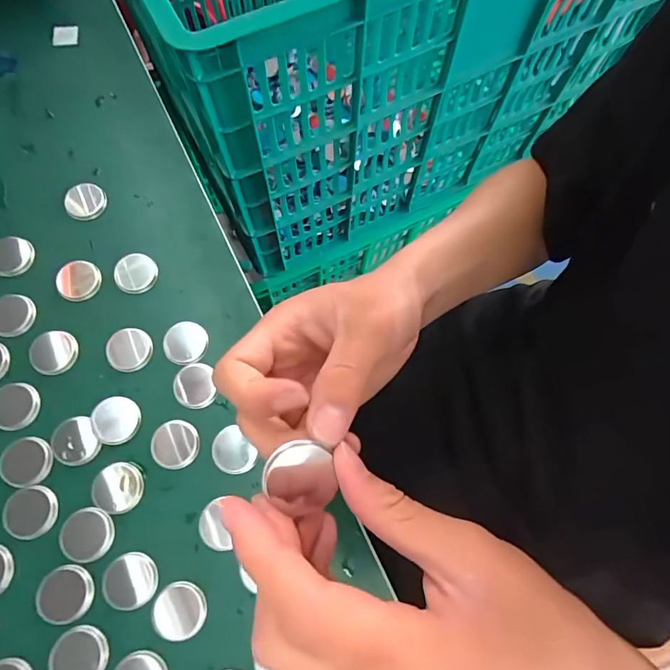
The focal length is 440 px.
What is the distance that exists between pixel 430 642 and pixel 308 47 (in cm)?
40.8

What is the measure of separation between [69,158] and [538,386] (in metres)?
0.416

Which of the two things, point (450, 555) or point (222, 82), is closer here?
point (450, 555)

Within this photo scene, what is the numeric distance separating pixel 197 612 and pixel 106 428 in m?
0.128

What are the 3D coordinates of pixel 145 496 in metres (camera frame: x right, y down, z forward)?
(-0.121, 0.103, 0.282)

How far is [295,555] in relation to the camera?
140 millimetres

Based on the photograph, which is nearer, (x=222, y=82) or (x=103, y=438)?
(x=103, y=438)

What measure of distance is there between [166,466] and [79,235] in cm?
19.0

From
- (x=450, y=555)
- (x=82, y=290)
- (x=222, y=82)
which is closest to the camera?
(x=450, y=555)

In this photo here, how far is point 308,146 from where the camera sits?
0.479 m

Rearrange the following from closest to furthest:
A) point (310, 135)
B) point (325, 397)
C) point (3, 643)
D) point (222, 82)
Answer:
point (325, 397) < point (3, 643) < point (222, 82) < point (310, 135)

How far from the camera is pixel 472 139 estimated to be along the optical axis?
2.088 ft

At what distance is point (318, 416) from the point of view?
0.177 metres

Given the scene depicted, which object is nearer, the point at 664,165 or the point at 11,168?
the point at 664,165

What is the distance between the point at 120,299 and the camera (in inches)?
12.72

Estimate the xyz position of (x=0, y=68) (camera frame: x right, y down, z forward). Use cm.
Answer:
(-29.1, -23.2, 38.6)

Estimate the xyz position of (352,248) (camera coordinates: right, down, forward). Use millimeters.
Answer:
(28, -141, 722)

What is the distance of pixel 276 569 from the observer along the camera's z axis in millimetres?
137

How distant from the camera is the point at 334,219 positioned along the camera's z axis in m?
0.655

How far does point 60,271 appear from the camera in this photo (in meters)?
0.322

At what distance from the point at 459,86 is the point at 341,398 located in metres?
0.485

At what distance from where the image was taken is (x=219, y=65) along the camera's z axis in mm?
351

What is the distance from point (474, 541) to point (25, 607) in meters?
0.271
